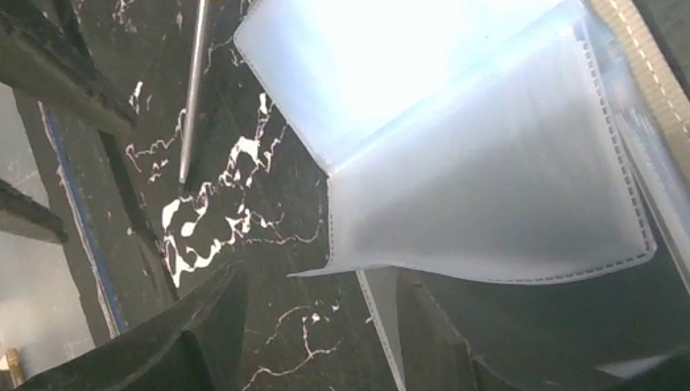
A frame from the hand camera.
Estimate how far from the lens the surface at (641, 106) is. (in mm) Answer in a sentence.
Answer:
The range from the camera to the surface at (641, 106) is 119 mm.
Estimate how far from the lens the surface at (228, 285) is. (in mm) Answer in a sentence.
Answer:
The range from the camera to the surface at (228, 285) is 124 mm.
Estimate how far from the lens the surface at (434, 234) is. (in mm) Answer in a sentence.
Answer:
The range from the camera to the surface at (434, 234) is 151 mm.
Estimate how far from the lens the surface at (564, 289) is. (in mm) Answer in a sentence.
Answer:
The range from the camera to the surface at (564, 289) is 133 mm.
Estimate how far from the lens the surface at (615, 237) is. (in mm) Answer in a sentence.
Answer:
The range from the camera to the surface at (615, 237) is 122 mm.
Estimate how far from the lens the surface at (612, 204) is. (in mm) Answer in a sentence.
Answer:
The range from the camera to the surface at (612, 204) is 121 mm.
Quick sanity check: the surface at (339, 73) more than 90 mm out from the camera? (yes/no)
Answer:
Yes.
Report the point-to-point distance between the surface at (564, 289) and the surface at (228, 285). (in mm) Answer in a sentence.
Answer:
The 3D distance between the surface at (564, 289) and the surface at (228, 285) comes to 76 mm.
